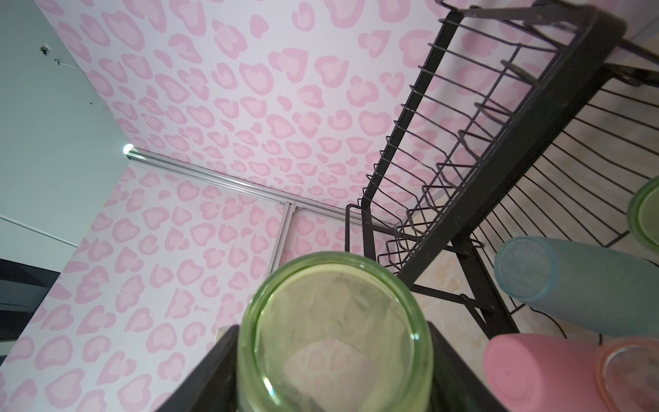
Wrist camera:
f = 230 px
How far to the side of the end effector does the translucent yellow-green cup lie?
right: 0.2 cm
To have my jaws aim straight at the translucent yellow-green cup, which way in my camera view: up or down?
up
Distance of the translucent yellow-green cup from the lens?
7.9 cm
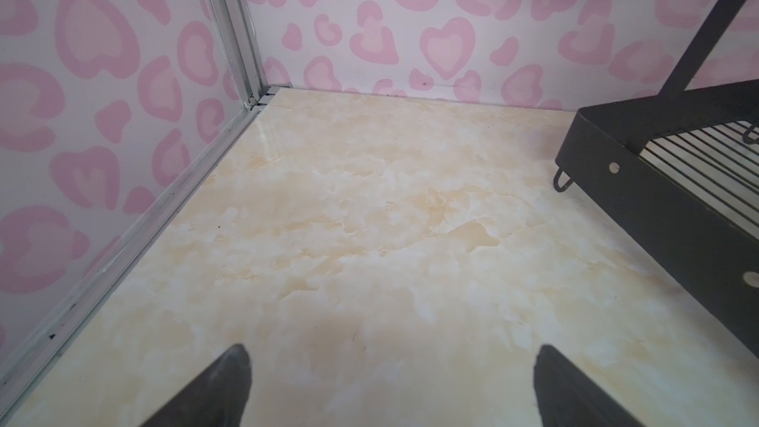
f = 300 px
How far to the side of the end effector does the rack at (664, 203) lie?
right: 18.4 cm
Distance of the rack at (664, 203) from the lens?
19.8 cm
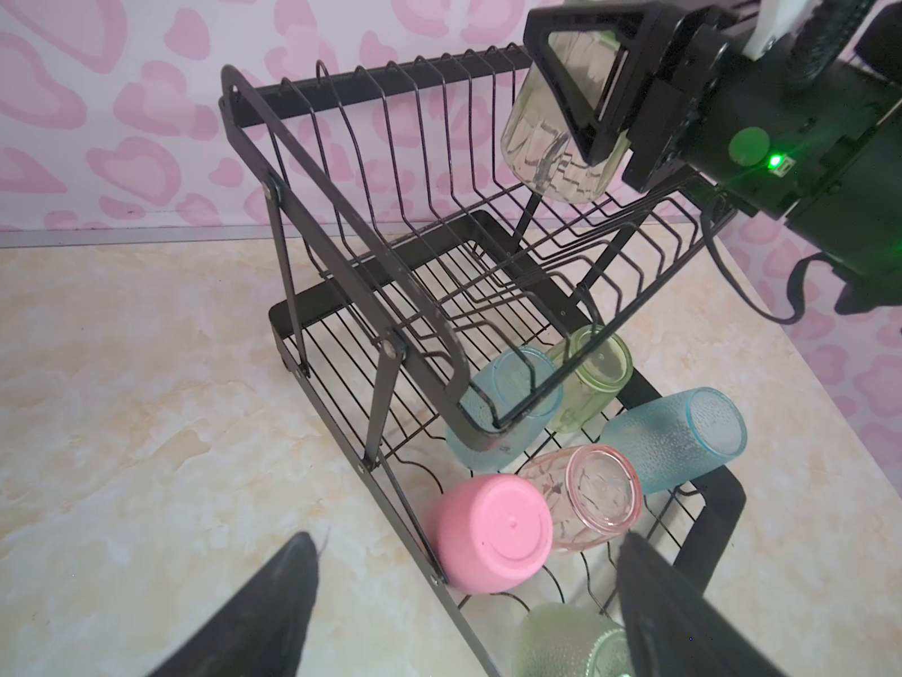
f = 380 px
How far to the side of the end effector does the opaque pink cup at (494, 533) lie?
right: 1.8 cm
Distance of the teal cup at (674, 434) from the lens?
32.1 cm
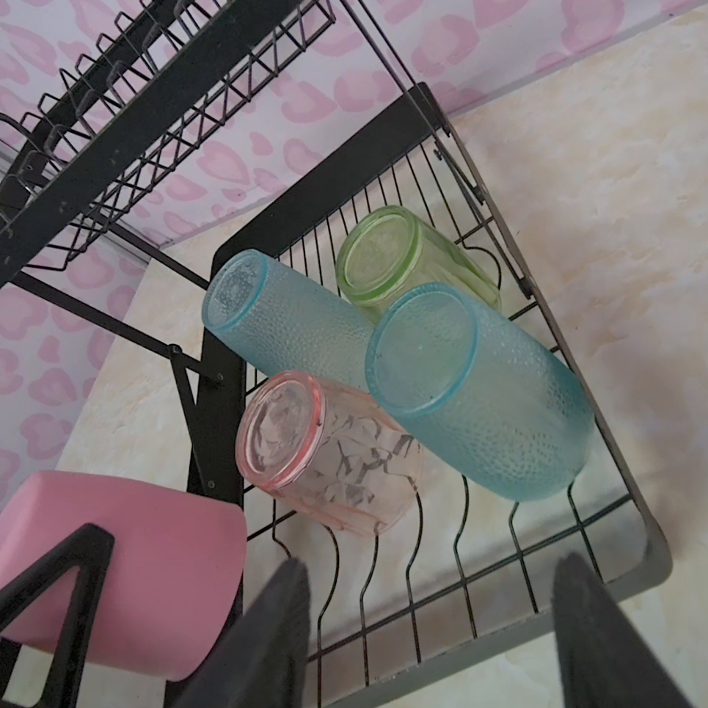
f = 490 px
How far to the side of the end effector does the opaque pink cup at (152, 571) lie?
left: 13.0 cm
Distance of the opaque pink cup at (152, 571) from the lens?
23.3 cm
